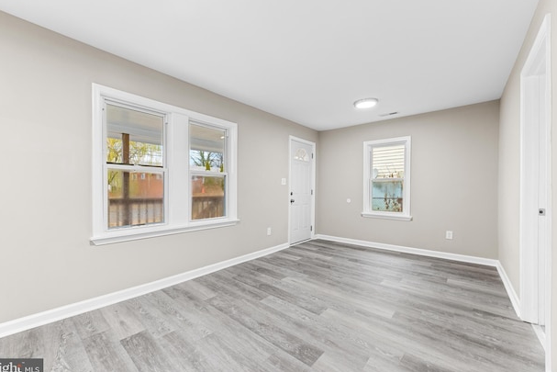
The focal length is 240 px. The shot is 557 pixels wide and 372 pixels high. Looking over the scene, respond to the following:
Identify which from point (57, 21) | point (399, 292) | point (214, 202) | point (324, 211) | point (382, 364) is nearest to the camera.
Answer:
point (382, 364)

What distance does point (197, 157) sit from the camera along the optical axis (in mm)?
3369

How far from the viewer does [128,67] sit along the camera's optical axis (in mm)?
2597

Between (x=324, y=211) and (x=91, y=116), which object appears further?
(x=324, y=211)

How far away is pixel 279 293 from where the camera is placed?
2.76 metres

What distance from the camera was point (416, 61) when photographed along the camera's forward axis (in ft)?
8.51

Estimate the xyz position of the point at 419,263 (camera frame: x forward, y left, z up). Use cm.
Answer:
(389, -224, -122)

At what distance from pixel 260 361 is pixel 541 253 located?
98.3 inches

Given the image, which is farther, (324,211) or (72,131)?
(324,211)

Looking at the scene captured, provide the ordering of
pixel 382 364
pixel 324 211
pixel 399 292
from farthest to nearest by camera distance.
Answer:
pixel 324 211, pixel 399 292, pixel 382 364

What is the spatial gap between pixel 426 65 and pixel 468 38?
490 mm

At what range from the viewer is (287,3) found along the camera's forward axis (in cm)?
180

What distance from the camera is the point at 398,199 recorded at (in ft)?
15.6

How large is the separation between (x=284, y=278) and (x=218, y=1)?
3012 mm

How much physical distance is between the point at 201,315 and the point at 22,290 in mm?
1483

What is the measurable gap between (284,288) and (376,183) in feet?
10.4

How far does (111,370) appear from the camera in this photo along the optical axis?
62.1 inches

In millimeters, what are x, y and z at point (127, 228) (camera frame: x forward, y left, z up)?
(2640, 1684, -467)

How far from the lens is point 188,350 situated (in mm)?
1789

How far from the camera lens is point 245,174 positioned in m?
3.95

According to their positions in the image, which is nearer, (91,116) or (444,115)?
(91,116)

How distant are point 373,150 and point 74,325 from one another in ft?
17.0

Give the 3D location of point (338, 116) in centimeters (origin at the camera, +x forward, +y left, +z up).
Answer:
(455, -112, 132)
